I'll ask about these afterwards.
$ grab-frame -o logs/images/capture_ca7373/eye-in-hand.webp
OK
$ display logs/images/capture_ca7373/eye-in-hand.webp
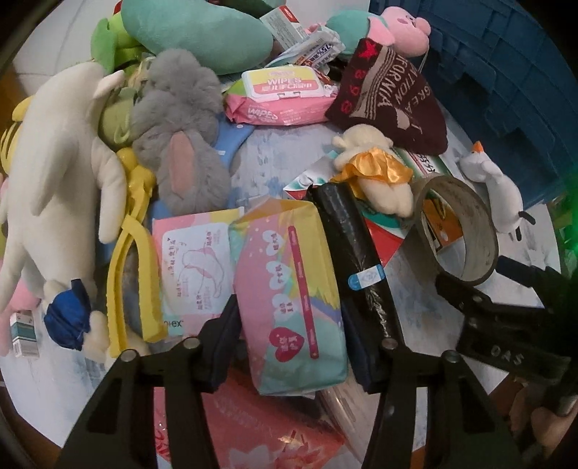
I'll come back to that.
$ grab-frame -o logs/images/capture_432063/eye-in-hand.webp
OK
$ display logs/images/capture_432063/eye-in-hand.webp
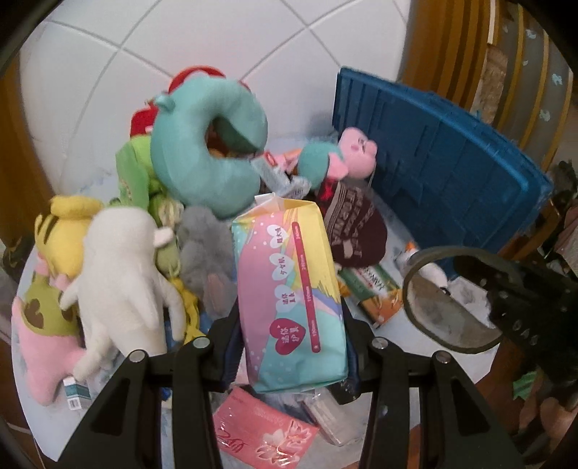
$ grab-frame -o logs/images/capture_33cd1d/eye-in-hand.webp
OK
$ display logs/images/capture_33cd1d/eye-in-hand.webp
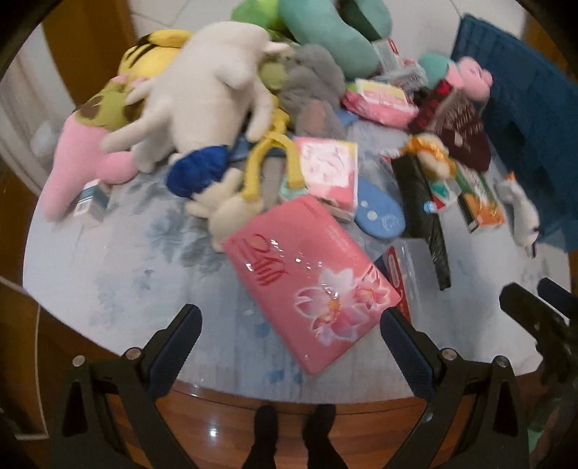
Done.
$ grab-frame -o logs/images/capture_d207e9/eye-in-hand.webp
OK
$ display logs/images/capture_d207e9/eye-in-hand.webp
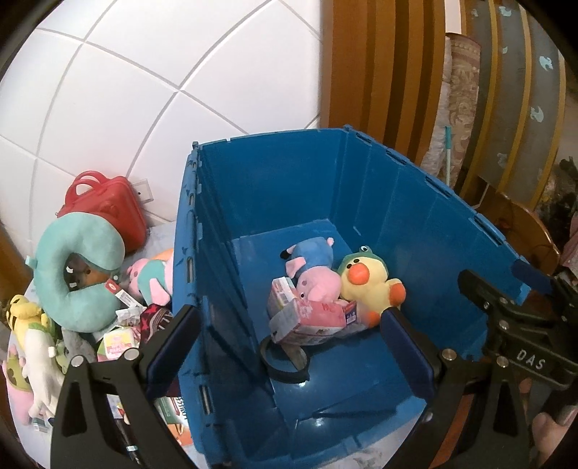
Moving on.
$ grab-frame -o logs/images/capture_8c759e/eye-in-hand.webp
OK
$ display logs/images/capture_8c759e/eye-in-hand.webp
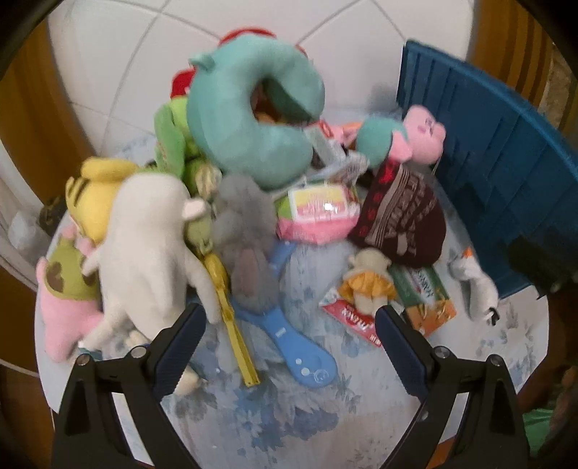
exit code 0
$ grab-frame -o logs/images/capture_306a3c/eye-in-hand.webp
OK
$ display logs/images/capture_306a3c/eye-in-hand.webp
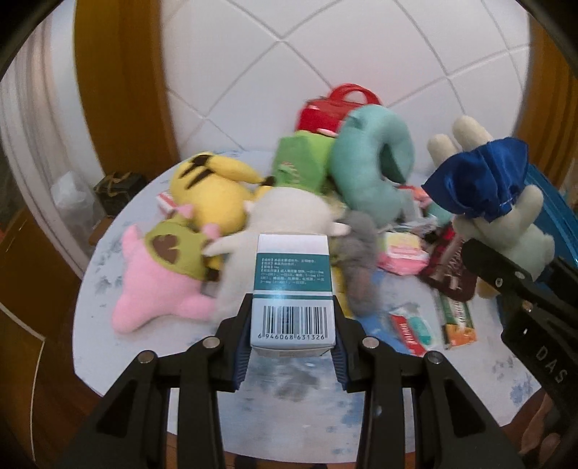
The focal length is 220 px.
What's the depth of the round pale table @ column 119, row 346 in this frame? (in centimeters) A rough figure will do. 30 centimetres.
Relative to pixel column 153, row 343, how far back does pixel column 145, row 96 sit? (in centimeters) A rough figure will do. 21 centimetres.
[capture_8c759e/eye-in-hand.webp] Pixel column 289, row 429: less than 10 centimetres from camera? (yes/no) No.
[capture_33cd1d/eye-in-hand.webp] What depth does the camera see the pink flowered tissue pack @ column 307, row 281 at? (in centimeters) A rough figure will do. 14 centimetres.
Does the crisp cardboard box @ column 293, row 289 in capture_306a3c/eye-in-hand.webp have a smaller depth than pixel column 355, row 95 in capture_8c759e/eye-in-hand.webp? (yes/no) Yes.
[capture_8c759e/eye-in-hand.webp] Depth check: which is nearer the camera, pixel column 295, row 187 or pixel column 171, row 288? Pixel column 171, row 288.
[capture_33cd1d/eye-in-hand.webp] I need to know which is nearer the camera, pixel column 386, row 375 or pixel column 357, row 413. Pixel column 386, row 375.
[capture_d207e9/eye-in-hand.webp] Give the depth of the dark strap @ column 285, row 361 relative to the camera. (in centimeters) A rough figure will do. 39 centimetres.
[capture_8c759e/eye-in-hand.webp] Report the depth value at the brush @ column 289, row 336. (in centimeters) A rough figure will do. 27 centimetres.
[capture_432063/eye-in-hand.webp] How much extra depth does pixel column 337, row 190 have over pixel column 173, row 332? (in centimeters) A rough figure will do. 14 centimetres.
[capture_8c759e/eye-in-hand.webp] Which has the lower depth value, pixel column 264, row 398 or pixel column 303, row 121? Pixel column 264, row 398.
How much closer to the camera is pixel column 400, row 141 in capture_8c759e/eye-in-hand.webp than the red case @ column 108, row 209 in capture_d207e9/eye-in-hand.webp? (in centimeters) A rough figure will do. 14 centimetres.
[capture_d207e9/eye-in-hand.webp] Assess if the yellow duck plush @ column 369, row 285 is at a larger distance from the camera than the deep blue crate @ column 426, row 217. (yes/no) Yes.
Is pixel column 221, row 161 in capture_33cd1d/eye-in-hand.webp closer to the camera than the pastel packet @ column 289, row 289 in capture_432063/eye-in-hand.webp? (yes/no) No.
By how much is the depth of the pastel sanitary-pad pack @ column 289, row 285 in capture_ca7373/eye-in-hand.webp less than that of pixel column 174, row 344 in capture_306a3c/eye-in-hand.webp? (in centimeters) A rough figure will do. 24 centimetres.
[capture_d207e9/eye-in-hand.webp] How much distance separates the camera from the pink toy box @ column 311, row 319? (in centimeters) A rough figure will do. 34 centimetres.
